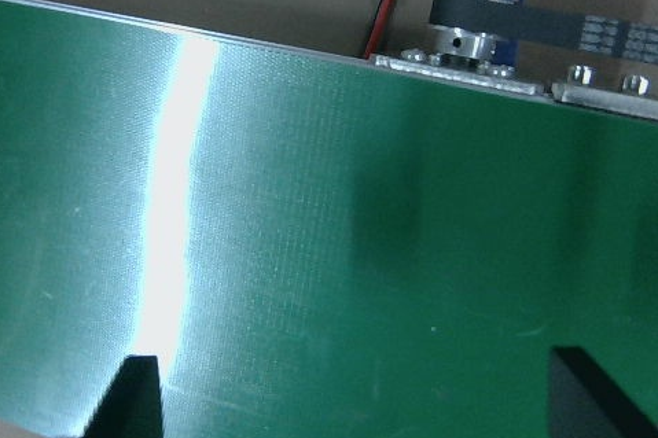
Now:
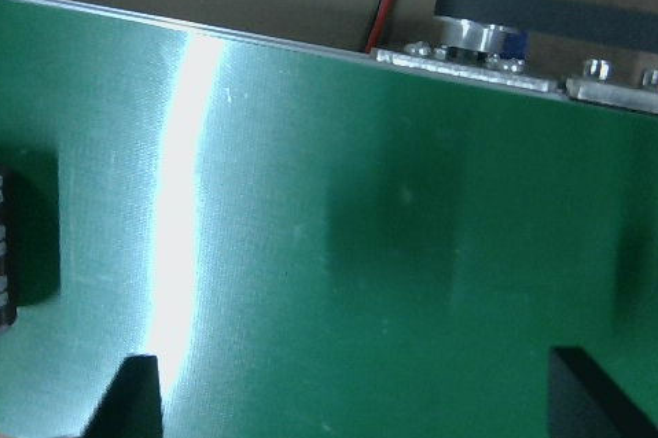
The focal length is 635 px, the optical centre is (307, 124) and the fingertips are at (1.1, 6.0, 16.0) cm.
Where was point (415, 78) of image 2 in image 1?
[412, 82]
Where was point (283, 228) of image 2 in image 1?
[278, 225]
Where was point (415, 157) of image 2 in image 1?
[412, 156]
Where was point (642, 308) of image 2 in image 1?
[630, 303]
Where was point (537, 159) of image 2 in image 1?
[526, 158]
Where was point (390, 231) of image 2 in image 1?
[388, 227]
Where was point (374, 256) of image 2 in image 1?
[371, 252]
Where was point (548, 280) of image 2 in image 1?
[541, 276]
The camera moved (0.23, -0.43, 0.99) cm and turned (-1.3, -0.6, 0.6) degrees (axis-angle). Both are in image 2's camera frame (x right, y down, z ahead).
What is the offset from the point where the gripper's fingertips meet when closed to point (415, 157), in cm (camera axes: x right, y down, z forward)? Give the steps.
Same point in image 1: (412, 156)
Lens distortion: small
Without the rotation = (412, 156) rotated by (1.3, 0.6, -0.6) degrees = (419, 140)
Disparity in y = 140 - 157 = -17 px
Pixels from centre = 140 - 124 = 16 px
Depth = (focal length * move down - pixels from centre * move ahead) / disparity = (635 * (-0.43) - 16 * 0.99) / (-17) = (-273.05 - 15.84) / (-17) = -288.89 / (-17) = 17.0 cm
Right of the camera = (x - centre x) * depth / focal length = (415 - 307) * 17.0 / 635 = 2.9 cm
Down from the camera = (y - centre y) * depth / focal length = (157 - 124) * 17.0 / 635 = 0.9 cm
Offset = (right, down, depth) - fingertips = (2.9, 0.9, 17.0) - (1.1, 6.0, 16.0) = (1.8, -5.1, 1.0) cm
Between the fingers? no
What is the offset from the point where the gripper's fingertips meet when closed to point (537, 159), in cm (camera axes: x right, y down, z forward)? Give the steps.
Same point in image 1: (526, 158)
Lens distortion: small
Without the rotation = (526, 158) rotated by (1.3, 0.6, -0.6) degrees = (534, 141)
Disparity in y = 141 - 159 = -18 px
Pixels from centre = 141 - 124 = 17 px
Depth = (focal length * move down - pixels from centre * move ahead) / disparity = (635 * (-0.43) - 17 * 0.99) / (-18) = (-273.05 - 16.83) / (-18) = -289.88 / (-18) = 16.1 cm
Right of the camera = (x - centre x) * depth / focal length = (537 - 307) * 16.1 / 635 = 5.8 cm
Down from the camera = (y - centre y) * depth / focal length = (159 - 124) * 16.1 / 635 = 0.9 cm
Offset = (right, down, depth) - fingertips = (5.8, 0.9, 16.1) - (1.1, 6.0, 16.0) = (4.7, -5.1, 0.1) cm
Between the fingers? no
